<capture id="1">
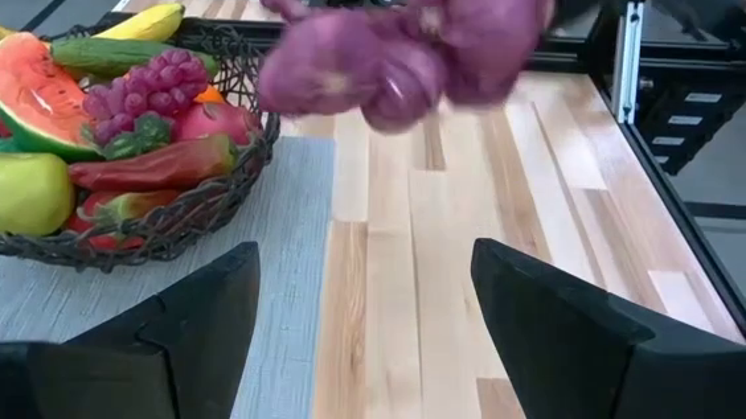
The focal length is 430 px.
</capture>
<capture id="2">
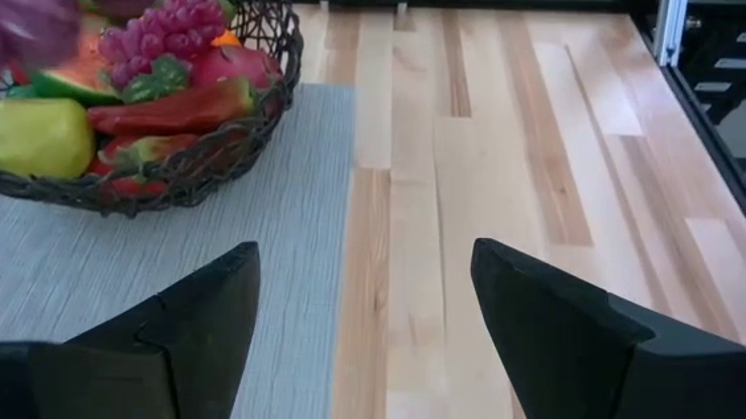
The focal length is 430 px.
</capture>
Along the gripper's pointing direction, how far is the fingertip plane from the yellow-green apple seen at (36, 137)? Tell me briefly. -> About 20.1 cm.
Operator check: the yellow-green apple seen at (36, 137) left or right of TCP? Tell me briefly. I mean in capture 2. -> Left, I think.
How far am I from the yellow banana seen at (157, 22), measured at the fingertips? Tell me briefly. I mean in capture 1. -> Around 44.3 cm, I'd say.
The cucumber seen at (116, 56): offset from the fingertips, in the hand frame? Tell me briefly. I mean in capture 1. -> Roughly 20.9 cm to the left, 3.3 cm up and 32.1 cm forward.
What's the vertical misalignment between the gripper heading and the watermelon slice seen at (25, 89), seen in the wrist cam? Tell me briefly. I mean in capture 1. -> Estimate: 1.0 cm up.
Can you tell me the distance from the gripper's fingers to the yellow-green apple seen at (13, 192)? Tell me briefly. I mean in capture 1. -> My estimate: 30.7 cm.
